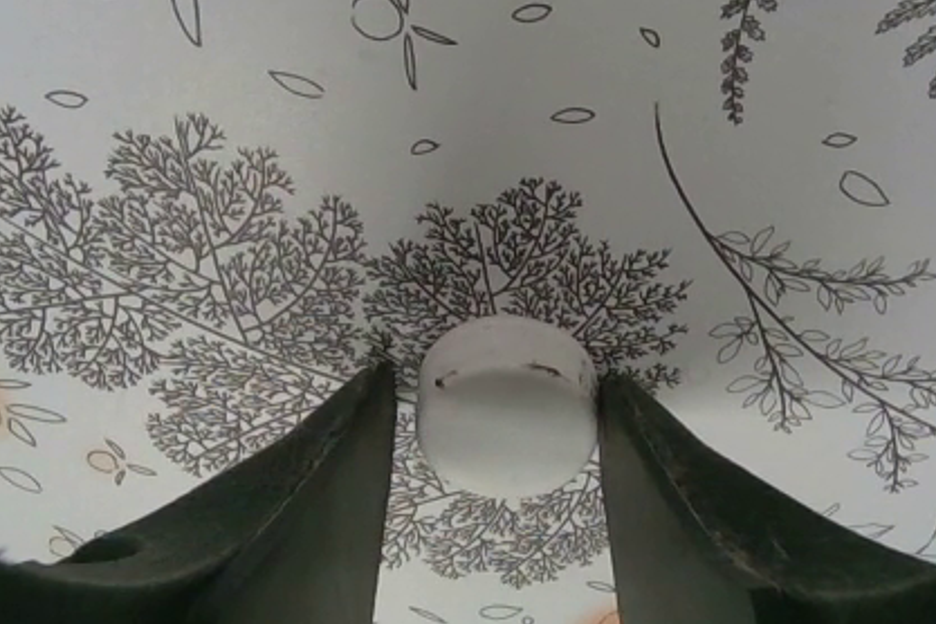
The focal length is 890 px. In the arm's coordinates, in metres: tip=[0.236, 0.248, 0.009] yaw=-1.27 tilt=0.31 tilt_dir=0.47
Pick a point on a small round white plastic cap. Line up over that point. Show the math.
Small round white plastic cap: at (506, 380)
Going straight down, the gripper lands at: (492, 388)
Error right in the image ≈ 0.003 m
Error up in the image ≈ 0.011 m
Image right, in the arm's axes = (cos(yaw), sin(yaw)) = (cos(-1.27), sin(-1.27)) = (0.296, -0.955)
Image up, in the arm's axes = (-sin(yaw), cos(yaw)) = (0.955, 0.296)
Move = error right * image right + error up * image up = 0.003 * (0.296, -0.955) + 0.011 * (0.955, 0.296) = (0.011, 0.000) m
Goal = tip + move = (0.236, 0.248) + (0.011, 0.000) = (0.247, 0.248) m
Length of the move = sqrt(0.011^2 + 0.000^2) = 0.011 m
Lined up before the move (within 0.02 m)? 0.011 < 0.02, so yes
